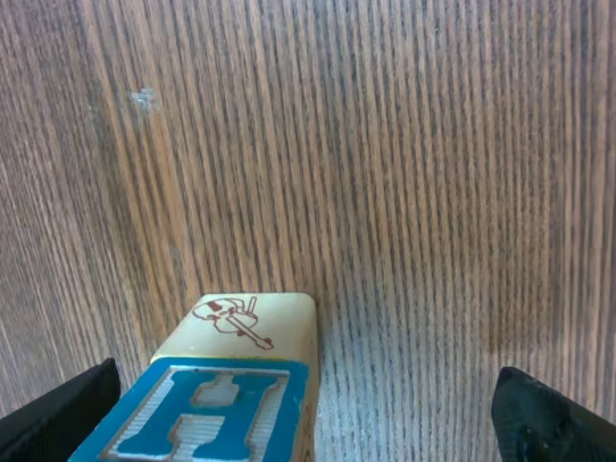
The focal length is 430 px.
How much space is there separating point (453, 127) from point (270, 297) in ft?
0.196

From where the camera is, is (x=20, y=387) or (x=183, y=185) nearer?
(x=183, y=185)

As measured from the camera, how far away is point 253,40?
3.81 inches

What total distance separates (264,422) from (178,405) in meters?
0.015

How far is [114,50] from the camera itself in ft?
0.328

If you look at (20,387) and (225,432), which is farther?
(20,387)

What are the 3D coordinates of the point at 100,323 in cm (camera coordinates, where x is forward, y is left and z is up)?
(12.1, 5.9, -2.6)

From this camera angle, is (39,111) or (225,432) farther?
(39,111)

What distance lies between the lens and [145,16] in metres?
0.097

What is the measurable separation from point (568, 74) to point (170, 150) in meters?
0.092

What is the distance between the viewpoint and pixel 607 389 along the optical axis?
0.364 ft

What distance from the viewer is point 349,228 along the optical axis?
0.348 feet

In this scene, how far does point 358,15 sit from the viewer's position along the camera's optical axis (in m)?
0.093

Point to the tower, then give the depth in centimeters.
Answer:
(223, 389), 7.1 centimeters

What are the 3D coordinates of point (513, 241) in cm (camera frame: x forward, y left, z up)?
(10.3, -4.9, -0.3)

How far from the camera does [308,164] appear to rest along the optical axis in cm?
10.3

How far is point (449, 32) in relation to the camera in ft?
0.303

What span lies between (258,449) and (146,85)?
8.4 cm
